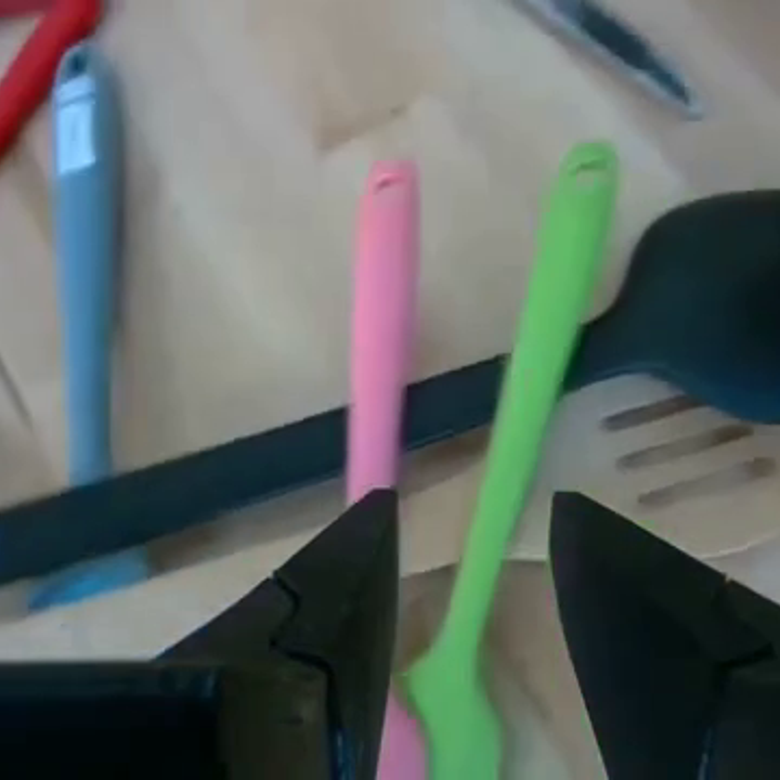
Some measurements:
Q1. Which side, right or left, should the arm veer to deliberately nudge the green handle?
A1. Right

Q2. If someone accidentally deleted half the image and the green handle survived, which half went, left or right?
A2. Left

